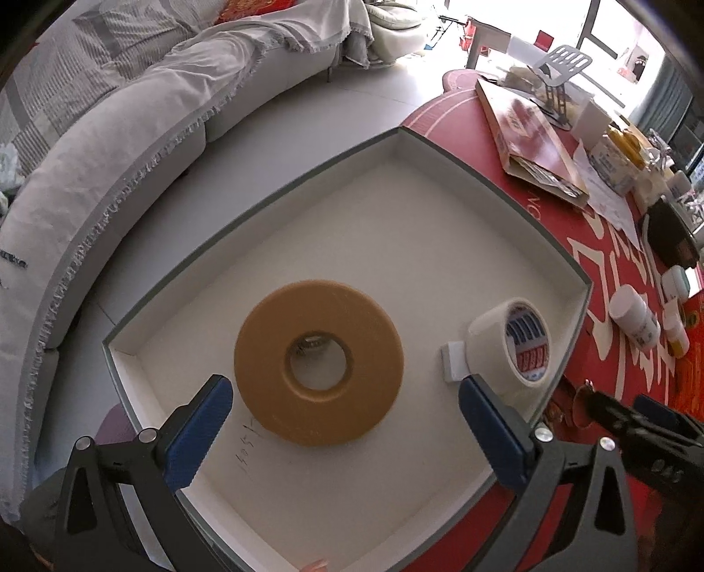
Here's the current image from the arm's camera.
<question>Which has more distance from the camera: the small white block at [453, 362] or the shallow white box at [440, 220]? Answer in a sentence.</question>
<answer>For the shallow white box at [440, 220] versus the small white block at [453, 362], the deeper object is the shallow white box.</answer>
<question>Say how far the flat tan tape roll at [319, 363] is from the small white block at [453, 362]. [cm] Answer in a sentence.</question>
<answer>Measured point to point, the flat tan tape roll at [319, 363] and the small white block at [453, 362] are 7.6 centimetres apart.</answer>
<question>Measure the straight-line distance from the shallow white box at [440, 220] to pixel [302, 158]. [cm] Answer in a sentence.</question>
<answer>The direct distance between the shallow white box at [440, 220] and pixel [302, 158] works out to 82.6 centimetres.</answer>
<question>Quick one: depth of the flat tan tape roll at [319, 363]? [cm] Answer in a sentence.</question>
<answer>The distance from the camera to the flat tan tape roll at [319, 363] is 15.0 centimetres.</answer>
